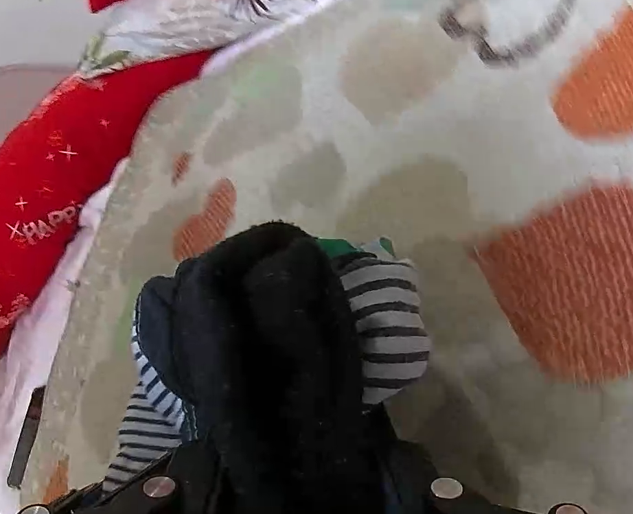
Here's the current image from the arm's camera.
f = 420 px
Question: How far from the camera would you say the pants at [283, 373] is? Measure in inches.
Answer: 3.6

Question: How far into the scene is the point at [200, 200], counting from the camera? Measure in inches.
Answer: 15.6

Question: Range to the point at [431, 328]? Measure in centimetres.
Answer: 18.3

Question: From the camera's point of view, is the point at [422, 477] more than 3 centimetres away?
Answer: yes

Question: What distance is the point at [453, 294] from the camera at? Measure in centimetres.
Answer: 18.5

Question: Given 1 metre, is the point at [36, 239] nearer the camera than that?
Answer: yes

